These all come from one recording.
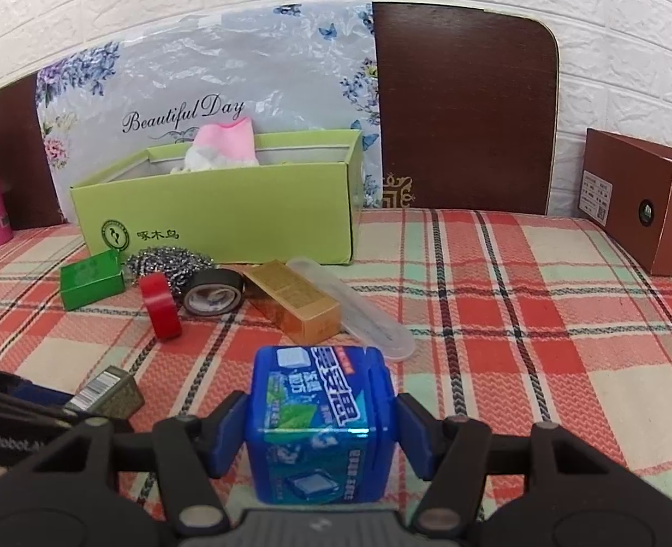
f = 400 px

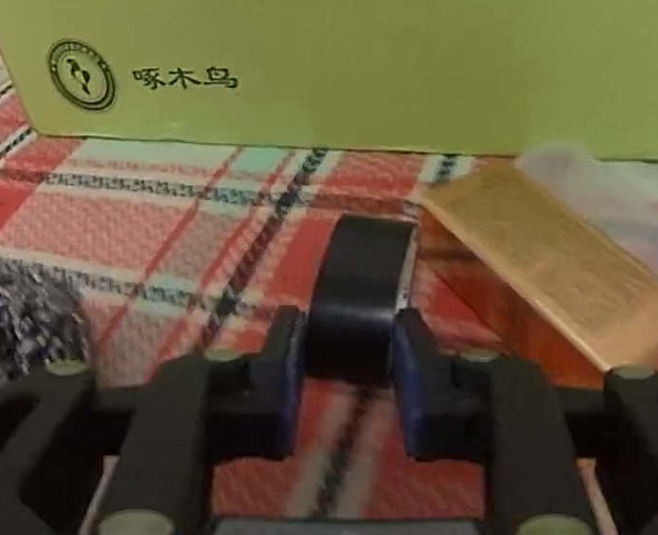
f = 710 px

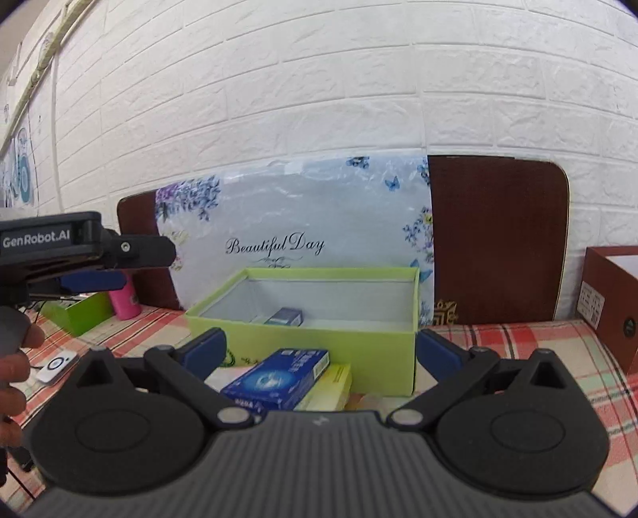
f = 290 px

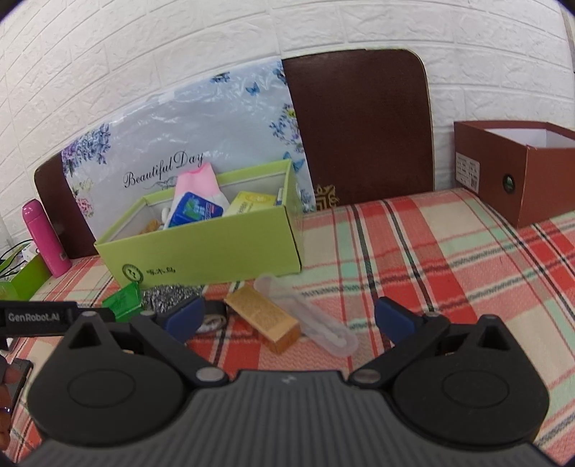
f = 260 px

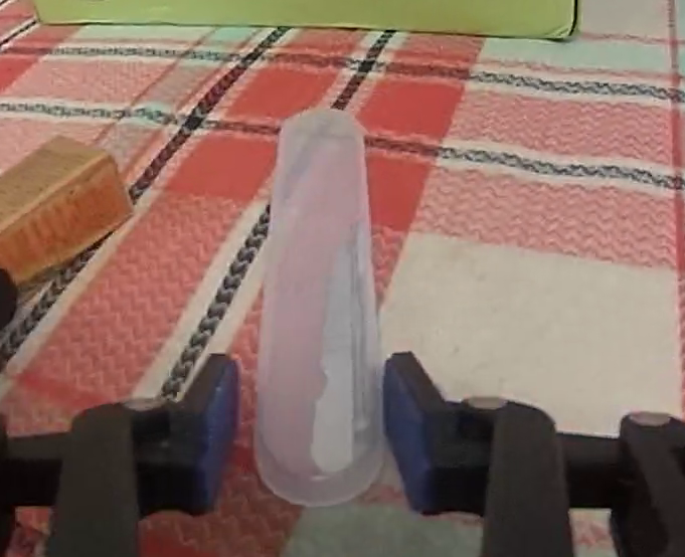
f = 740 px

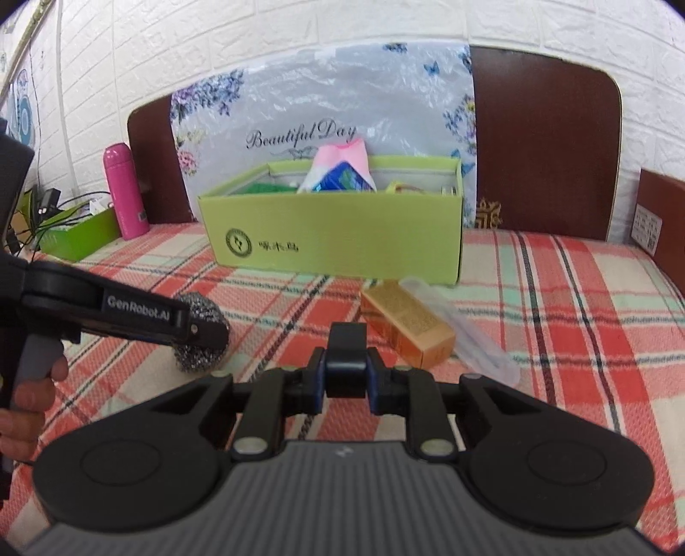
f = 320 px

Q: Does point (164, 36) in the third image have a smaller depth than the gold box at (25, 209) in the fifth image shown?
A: No
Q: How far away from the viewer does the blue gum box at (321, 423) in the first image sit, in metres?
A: Approximately 0.114 m
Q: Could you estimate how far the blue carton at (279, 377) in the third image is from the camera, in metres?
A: Approximately 0.233 m
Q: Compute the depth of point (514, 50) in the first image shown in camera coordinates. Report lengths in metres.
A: Approximately 0.377 m
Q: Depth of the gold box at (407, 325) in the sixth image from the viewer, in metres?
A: Approximately 0.216 m
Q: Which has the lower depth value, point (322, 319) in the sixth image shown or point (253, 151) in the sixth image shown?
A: Point (322, 319) in the sixth image shown
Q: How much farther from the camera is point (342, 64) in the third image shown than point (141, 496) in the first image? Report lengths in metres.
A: 0.205 m
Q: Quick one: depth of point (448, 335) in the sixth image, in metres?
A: Approximately 0.204 m
